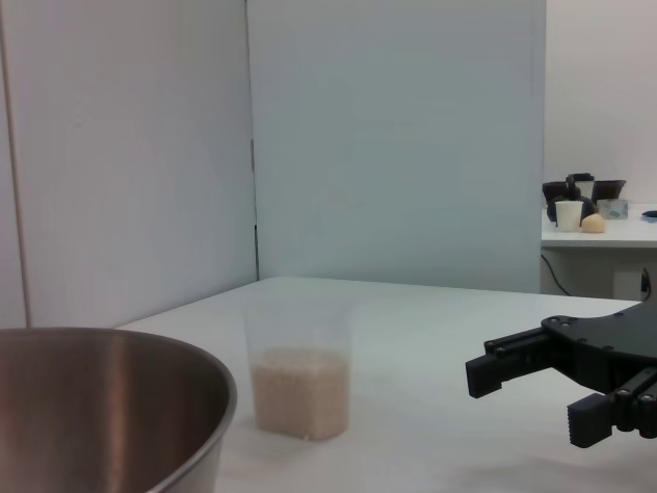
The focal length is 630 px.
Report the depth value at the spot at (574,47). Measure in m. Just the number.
2.470
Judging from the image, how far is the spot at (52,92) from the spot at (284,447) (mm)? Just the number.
404
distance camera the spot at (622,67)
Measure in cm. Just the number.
242.1
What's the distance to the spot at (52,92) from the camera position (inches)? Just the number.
22.9
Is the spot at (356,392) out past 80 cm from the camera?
no
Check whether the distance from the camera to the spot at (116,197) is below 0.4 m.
no
